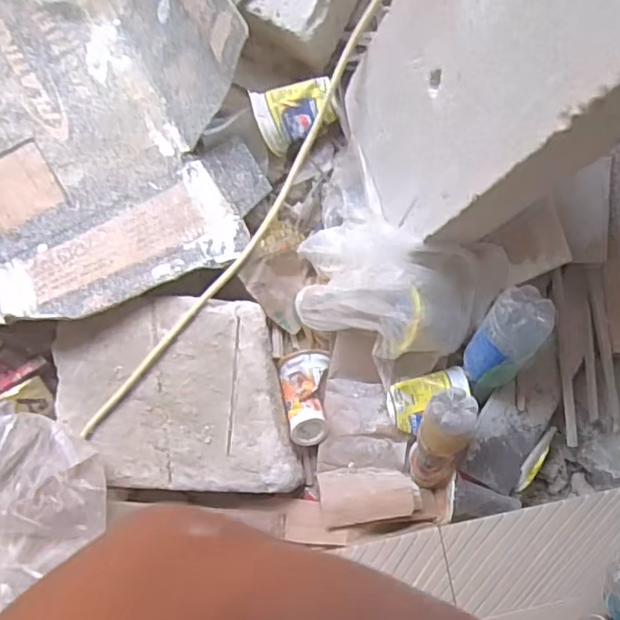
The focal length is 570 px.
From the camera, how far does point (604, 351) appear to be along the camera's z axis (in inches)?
23.68

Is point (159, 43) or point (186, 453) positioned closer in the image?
point (186, 453)

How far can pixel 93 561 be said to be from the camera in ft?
0.737

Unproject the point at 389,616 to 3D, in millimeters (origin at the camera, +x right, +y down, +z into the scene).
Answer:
(35, 137, 231)

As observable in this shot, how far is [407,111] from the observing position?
545 millimetres

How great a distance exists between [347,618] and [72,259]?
0.561m

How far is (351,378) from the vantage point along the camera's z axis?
2.081 feet

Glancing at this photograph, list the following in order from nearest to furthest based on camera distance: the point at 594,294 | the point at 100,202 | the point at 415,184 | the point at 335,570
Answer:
the point at 335,570 < the point at 415,184 < the point at 594,294 < the point at 100,202

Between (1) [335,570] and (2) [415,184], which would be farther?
(2) [415,184]

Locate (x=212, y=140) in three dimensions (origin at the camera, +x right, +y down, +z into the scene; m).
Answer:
(-0.091, -0.169, 0.690)

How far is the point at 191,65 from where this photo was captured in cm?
69.1

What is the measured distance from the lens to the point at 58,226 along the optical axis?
0.708 metres

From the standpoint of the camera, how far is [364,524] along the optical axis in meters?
0.584

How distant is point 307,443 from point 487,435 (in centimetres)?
20.1

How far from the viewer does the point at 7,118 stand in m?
0.741

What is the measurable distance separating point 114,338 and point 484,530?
1.431 ft

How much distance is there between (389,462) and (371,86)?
15.33 inches

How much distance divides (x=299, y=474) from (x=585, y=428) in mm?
345

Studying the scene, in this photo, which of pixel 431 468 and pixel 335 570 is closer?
pixel 335 570

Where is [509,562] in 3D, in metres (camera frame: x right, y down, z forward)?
(0.209, 0.266, 0.530)

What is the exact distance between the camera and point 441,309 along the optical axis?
1.909 ft

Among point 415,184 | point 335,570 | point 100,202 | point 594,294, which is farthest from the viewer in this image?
point 100,202

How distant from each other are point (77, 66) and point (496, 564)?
714 mm
